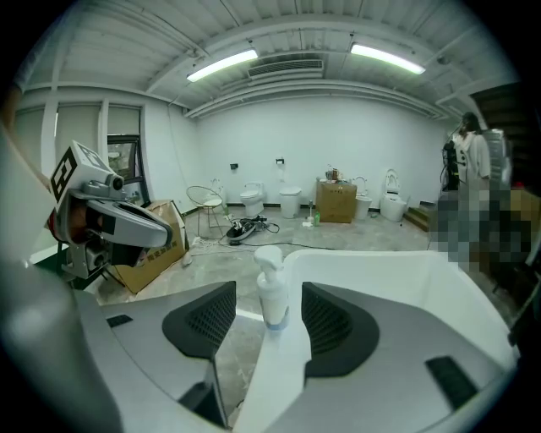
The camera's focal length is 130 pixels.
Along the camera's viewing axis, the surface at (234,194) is 3.12 m out.
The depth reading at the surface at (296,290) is 0.34 m.
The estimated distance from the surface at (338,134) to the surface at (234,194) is 2.69 m.
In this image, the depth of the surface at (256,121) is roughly 2.35 m.
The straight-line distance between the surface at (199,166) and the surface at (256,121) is 1.85 m.
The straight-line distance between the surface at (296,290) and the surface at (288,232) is 1.45 m.
